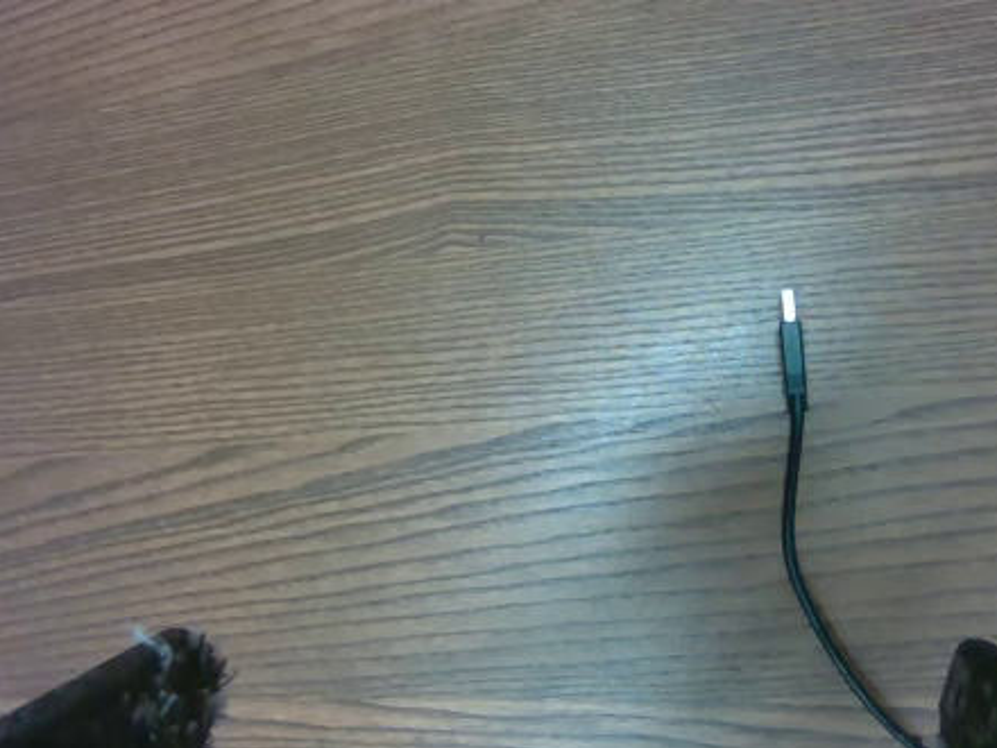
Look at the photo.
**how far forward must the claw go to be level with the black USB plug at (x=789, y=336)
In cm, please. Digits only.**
21

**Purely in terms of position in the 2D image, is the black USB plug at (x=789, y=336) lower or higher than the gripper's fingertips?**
higher

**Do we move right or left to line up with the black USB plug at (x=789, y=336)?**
right

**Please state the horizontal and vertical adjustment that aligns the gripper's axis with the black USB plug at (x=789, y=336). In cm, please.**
right: 8 and down: 3

